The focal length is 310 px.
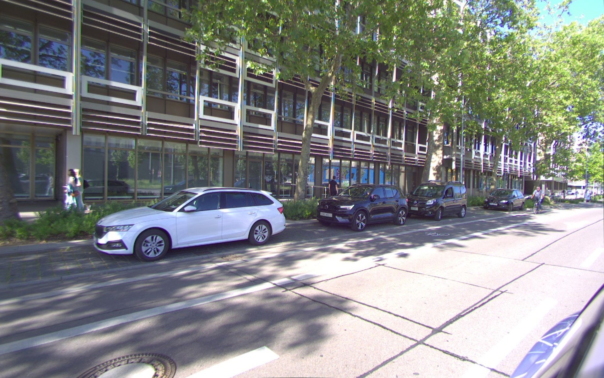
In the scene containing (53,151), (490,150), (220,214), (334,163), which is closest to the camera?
(220,214)

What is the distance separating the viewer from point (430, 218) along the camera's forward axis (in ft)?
48.9

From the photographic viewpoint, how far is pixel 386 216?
11788mm

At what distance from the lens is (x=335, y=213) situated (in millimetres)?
10835

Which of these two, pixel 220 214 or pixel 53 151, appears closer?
pixel 220 214

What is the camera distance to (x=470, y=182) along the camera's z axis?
36.0 metres

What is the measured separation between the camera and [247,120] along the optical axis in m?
18.9

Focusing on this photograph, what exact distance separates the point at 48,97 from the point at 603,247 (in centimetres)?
1845

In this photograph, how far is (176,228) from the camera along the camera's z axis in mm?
6761

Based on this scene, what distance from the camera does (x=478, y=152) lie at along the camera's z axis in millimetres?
36900

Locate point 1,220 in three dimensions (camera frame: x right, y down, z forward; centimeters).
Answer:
(-760, 87, 799)

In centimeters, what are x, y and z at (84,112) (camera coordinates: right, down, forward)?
(-866, -284, 1265)

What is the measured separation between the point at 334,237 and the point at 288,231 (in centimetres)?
158

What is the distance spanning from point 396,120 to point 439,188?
14195 mm

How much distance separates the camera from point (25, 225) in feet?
27.8

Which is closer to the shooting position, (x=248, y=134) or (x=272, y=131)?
(x=248, y=134)

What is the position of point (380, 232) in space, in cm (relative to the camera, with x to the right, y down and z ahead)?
(282, 155, 1071)

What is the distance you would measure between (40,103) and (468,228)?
17.5 meters

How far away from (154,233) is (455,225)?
1143 centimetres

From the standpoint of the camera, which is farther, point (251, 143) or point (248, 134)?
point (251, 143)

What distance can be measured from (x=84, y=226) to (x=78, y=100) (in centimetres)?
702

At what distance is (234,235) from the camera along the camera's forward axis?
7.72 metres

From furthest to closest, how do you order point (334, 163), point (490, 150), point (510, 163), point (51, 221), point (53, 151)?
point (510, 163)
point (490, 150)
point (334, 163)
point (53, 151)
point (51, 221)
